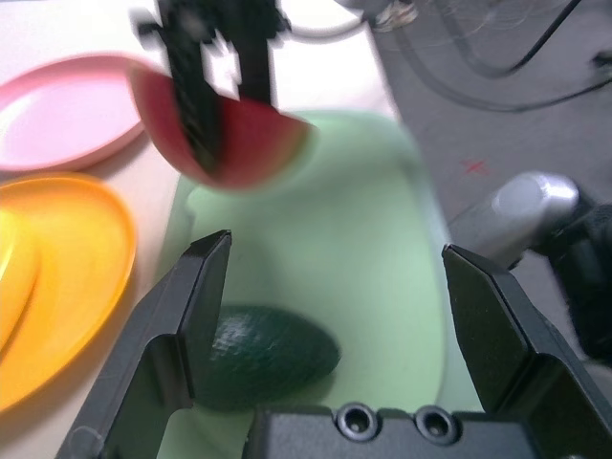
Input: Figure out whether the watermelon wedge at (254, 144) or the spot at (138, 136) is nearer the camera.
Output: The closer one is the watermelon wedge at (254, 144).
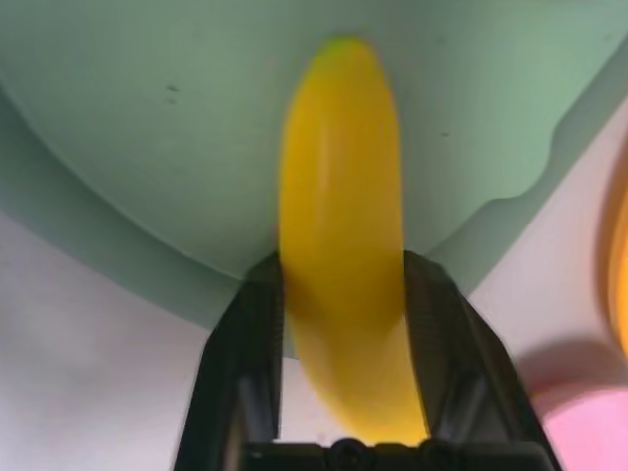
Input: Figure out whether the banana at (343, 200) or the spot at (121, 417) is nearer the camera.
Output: The closer one is the banana at (343, 200).
